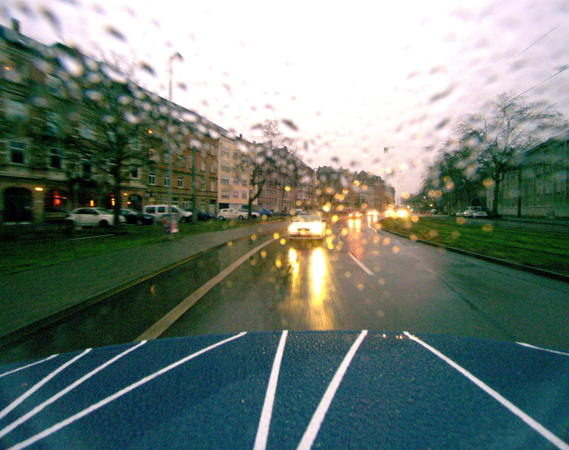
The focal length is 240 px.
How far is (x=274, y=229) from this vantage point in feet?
67.7

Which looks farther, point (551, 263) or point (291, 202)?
point (291, 202)

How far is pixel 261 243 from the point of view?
1235 centimetres

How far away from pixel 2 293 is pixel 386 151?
18.7m

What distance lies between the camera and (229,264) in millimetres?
7751

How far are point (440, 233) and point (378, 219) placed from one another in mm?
15996

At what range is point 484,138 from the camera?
32.1 meters

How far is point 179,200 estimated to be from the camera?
36430mm

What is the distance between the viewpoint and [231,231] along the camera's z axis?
17619 millimetres

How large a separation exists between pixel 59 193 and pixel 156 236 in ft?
80.1

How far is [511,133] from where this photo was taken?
31773 mm

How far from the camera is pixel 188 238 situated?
12.6 metres

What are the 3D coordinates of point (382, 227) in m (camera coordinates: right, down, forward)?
(7.95, 0.17, 18.99)

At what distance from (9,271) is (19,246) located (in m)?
4.67

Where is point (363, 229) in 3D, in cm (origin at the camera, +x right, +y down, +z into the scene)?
(650, 30, 1944)

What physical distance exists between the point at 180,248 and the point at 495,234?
16595 mm

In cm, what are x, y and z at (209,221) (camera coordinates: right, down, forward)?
(-762, -43, 2388)

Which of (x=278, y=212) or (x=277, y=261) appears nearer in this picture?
(x=277, y=261)

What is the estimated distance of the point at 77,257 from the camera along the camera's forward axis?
7.71m

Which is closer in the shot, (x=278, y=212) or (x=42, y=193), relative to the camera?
(x=42, y=193)

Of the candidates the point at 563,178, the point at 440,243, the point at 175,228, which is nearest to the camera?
the point at 440,243

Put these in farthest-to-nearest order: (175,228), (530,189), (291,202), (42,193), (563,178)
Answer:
(291,202), (530,189), (563,178), (42,193), (175,228)

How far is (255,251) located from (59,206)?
1228 inches
